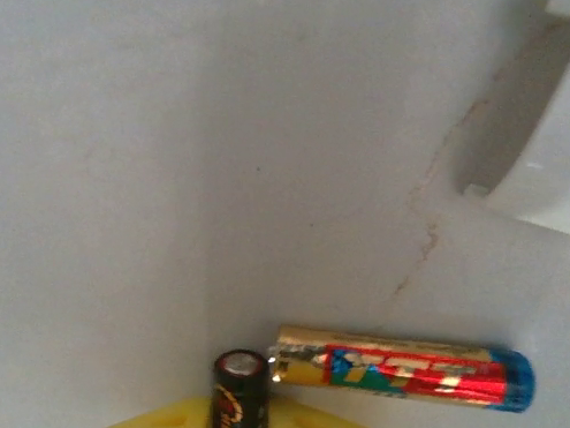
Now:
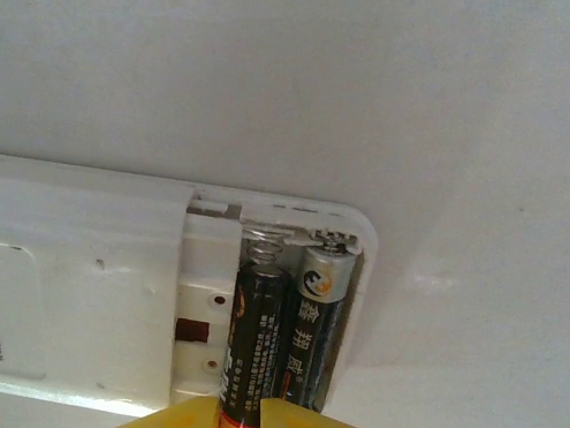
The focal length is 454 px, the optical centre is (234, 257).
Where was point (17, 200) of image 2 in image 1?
out of view
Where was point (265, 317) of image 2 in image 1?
moved
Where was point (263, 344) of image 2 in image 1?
moved
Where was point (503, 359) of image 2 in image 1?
out of view
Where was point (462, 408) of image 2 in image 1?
out of view
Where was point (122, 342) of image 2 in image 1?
out of view
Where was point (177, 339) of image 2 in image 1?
out of view
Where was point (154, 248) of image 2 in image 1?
out of view
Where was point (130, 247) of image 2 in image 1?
out of view
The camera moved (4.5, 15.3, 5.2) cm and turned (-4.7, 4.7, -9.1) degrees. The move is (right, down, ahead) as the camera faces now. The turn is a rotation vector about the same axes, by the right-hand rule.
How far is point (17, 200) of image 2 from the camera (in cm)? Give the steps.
Match in image 1: out of view, so can't triangulate
Depth by eye ≈ 8.0 cm
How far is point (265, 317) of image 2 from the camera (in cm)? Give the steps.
Match in image 1: it moved, so can't triangulate
Depth by eye ≈ 8.4 cm
